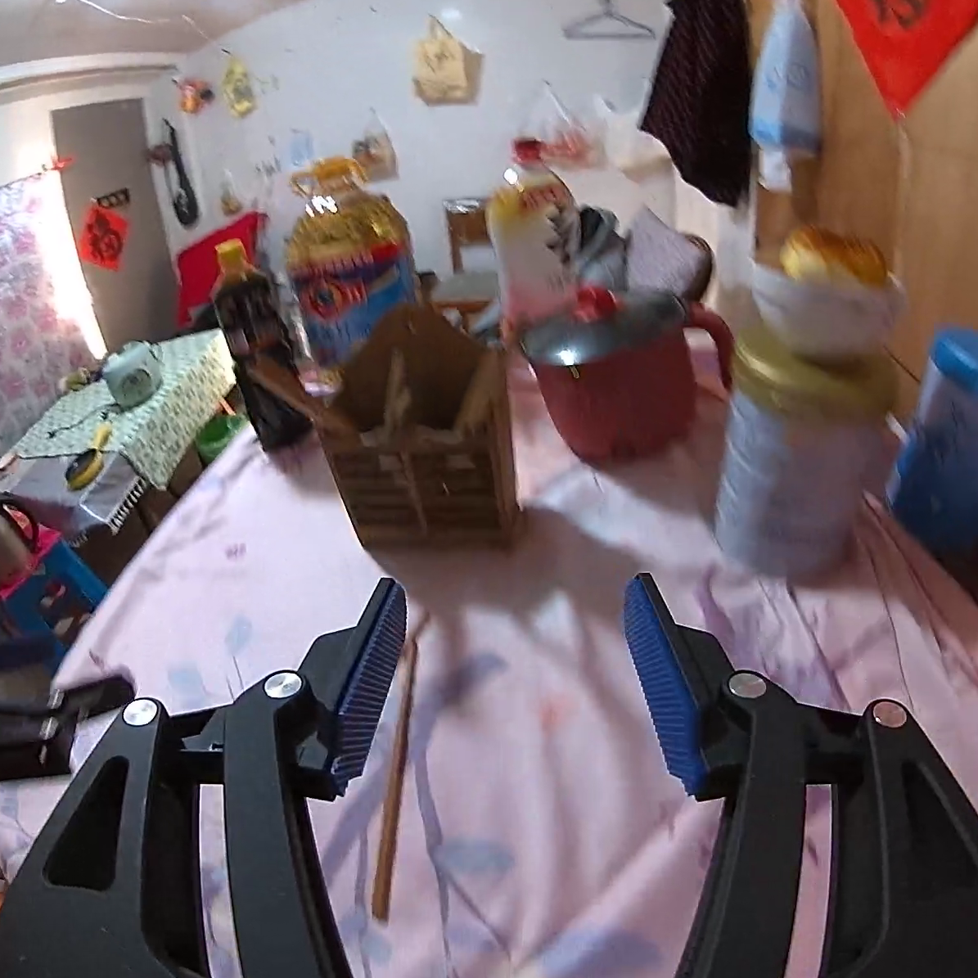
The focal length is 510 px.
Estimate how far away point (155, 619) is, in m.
0.373
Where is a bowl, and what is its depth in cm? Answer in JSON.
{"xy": [822, 322], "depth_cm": 26.2}
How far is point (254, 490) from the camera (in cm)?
53.4
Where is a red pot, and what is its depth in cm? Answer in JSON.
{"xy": [612, 362], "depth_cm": 42.1}
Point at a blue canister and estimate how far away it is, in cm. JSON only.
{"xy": [930, 495], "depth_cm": 32.6}
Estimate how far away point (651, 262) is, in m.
1.061
